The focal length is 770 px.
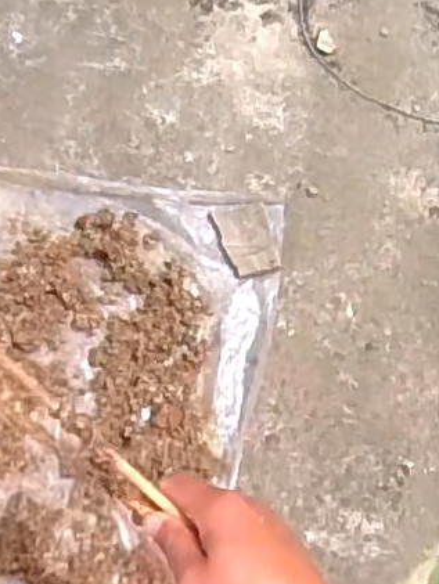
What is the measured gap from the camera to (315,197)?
1.503m

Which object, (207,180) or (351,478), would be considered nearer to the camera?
(351,478)

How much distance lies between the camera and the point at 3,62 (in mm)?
1601

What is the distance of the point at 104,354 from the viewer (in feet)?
4.647

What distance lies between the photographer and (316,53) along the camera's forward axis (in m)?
1.617

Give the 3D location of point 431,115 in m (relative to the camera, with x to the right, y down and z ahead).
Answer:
(0.446, -0.371, 1.593)

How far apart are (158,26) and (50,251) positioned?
550 mm

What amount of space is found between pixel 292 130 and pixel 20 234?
1.890 feet

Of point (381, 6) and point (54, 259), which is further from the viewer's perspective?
point (381, 6)

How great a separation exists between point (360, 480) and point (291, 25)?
95.0 centimetres

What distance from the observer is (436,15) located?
5.491 feet

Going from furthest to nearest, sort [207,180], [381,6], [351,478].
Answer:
[381,6] > [207,180] > [351,478]

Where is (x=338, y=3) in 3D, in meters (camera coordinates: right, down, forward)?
(0.264, -0.640, 1.669)

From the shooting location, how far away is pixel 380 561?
1.355m

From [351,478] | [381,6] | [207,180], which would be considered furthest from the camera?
[381,6]

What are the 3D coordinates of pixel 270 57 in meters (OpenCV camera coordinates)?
(0.109, -0.498, 1.612)

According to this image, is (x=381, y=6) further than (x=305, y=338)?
Yes

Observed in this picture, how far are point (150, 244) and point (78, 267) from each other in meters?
0.140

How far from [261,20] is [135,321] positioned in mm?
721

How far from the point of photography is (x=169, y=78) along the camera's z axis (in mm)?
1583

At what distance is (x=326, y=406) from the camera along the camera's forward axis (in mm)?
1408

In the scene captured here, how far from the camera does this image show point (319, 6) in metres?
1.662
